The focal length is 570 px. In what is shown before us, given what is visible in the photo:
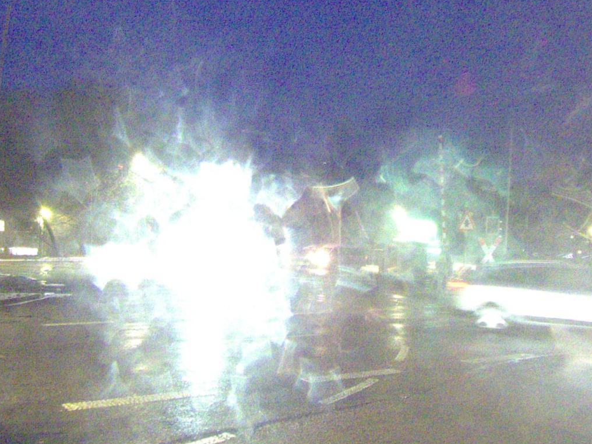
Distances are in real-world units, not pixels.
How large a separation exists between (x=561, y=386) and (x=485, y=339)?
1.59 m

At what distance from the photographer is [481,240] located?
22.1 metres

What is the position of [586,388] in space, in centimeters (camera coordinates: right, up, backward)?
(554, -312, -1186)

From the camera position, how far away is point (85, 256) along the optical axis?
4488 centimetres

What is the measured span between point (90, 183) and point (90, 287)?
33.8 m

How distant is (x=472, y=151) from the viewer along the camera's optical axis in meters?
22.0

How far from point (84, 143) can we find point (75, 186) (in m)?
3.67

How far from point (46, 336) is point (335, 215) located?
6212 centimetres

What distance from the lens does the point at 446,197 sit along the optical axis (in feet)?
74.3

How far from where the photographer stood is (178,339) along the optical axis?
9647 millimetres

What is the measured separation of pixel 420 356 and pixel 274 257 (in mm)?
42577

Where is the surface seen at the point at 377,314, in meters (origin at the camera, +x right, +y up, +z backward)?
(1.94, -2.18, -14.23)

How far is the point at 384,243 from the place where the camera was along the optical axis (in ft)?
151

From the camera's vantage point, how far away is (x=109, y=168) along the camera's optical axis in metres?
53.7

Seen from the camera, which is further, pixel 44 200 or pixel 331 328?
pixel 44 200

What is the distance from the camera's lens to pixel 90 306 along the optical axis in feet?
44.7

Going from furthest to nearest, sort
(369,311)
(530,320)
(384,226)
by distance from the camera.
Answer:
(384,226), (369,311), (530,320)

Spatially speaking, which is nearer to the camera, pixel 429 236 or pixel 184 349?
pixel 184 349

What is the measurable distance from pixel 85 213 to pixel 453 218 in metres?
38.8

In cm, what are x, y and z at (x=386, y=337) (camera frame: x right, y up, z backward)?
(155, -196, -1033)

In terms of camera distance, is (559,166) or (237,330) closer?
(237,330)

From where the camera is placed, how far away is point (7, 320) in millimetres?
11152

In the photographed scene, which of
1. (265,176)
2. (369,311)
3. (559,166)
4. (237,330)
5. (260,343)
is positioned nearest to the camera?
(260,343)
